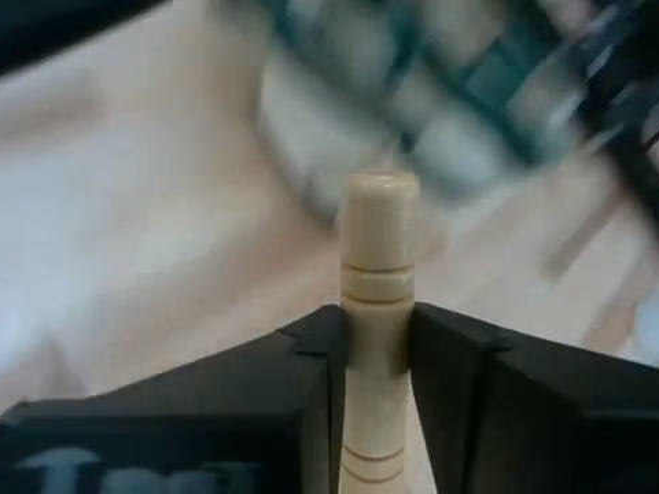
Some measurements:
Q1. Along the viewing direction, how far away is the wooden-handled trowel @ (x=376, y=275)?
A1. 94 mm.

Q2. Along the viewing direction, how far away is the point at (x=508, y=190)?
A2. 410 mm.

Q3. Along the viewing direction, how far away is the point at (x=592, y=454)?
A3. 39 mm.

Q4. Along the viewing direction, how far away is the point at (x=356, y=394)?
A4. 107 mm.

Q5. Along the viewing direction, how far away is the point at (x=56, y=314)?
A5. 213 mm.

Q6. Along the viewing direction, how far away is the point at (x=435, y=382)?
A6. 82 mm.

